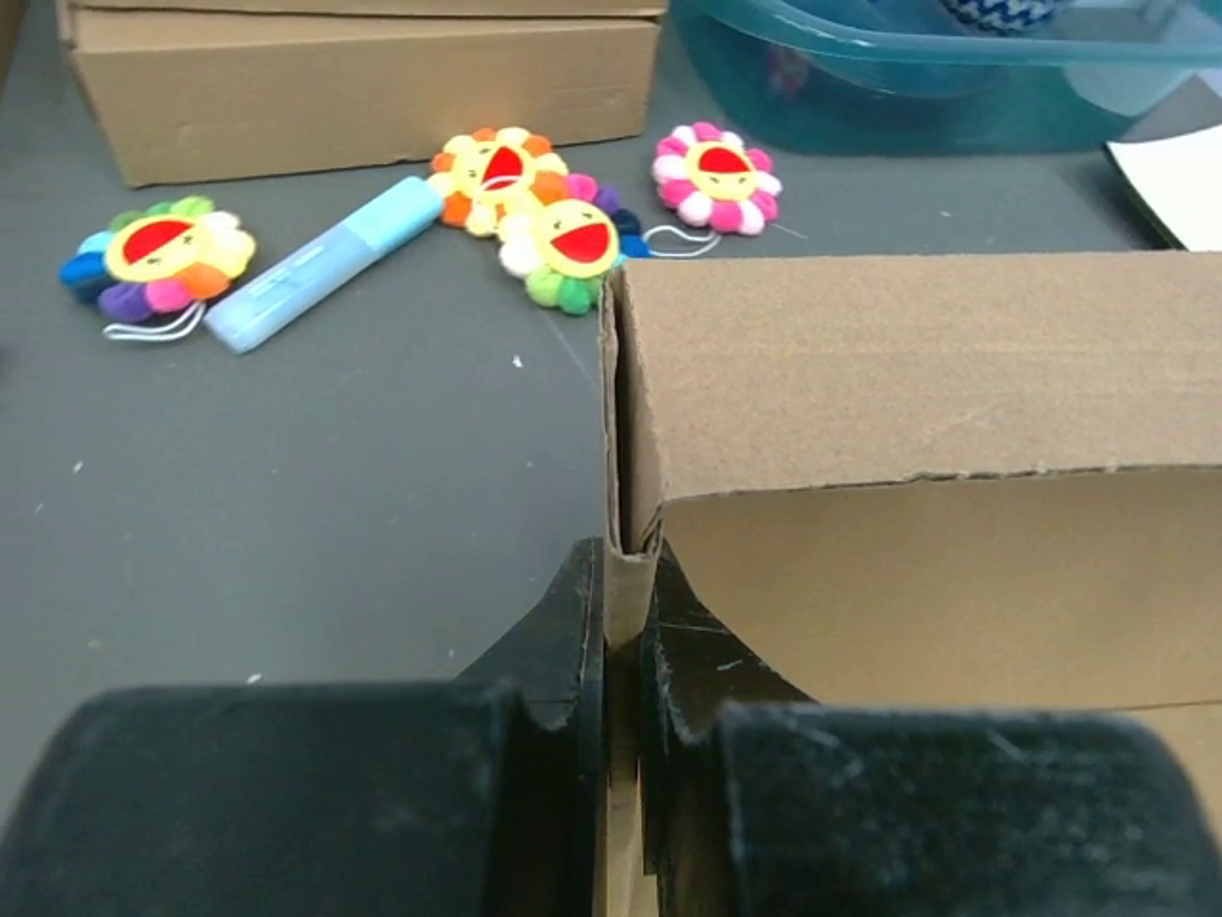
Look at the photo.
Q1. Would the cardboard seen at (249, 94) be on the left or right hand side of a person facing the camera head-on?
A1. Right

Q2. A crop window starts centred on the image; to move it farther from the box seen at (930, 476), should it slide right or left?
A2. Left

